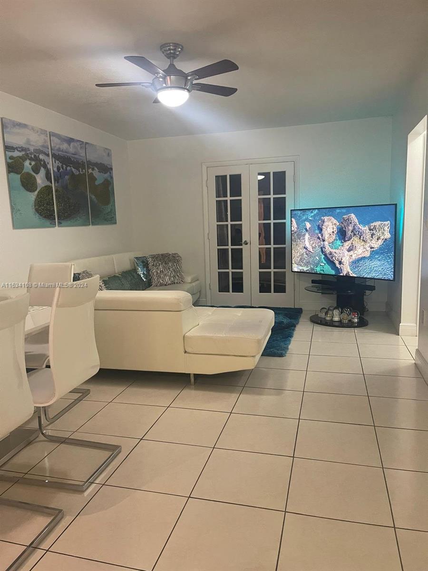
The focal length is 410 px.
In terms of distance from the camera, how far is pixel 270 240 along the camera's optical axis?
5.84 metres

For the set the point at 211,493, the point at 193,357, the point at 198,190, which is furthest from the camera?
the point at 198,190

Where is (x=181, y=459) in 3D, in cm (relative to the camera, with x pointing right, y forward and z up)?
(-17, 220, -94)

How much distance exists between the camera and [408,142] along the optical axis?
4078 millimetres

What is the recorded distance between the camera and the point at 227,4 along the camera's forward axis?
2396mm

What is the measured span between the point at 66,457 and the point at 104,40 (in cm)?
269

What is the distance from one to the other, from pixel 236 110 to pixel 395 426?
362cm

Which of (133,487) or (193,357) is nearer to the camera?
(133,487)

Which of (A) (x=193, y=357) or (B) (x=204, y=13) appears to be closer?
(B) (x=204, y=13)

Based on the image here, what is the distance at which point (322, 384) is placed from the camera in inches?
123

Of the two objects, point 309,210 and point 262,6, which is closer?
point 262,6

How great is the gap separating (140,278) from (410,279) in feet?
10.3

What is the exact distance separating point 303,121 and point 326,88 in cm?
132

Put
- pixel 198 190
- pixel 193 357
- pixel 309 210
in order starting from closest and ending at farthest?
pixel 193 357
pixel 309 210
pixel 198 190

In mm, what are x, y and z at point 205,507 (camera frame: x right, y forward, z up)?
(-39, 1834, -992)

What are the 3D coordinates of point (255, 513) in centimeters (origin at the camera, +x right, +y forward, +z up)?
(18, 178, -99)

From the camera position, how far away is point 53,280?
130 inches

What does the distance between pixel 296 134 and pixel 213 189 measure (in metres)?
1.36

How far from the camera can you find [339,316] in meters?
4.83

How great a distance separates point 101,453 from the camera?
7.55 ft

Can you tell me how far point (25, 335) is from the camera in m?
2.08

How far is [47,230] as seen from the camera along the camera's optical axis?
4277 millimetres

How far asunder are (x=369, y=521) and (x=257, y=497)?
486 mm
